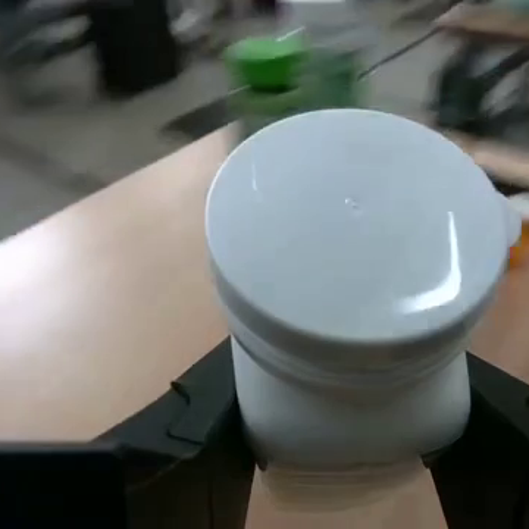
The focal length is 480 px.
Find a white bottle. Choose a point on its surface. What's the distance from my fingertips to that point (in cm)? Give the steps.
Where the fingertips would meet: at (345, 351), depth ≈ 11.0 cm
White bottle: at (365, 225), depth ≈ 6.3 cm
Ahead = object depth − fingertip depth = 6.3 − 11.0 = -4.7 cm
Right of the fingertips ≈ -0.2 cm
Down from the fingertips ≈ -2.5 cm
Total distance = √(ahead² + right² + down²) = √((-4.7)² + (-0.2)² + (-2.5)²) = 5.3 cm
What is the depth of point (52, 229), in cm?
31.7
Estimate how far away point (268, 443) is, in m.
0.074
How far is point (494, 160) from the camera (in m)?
0.689
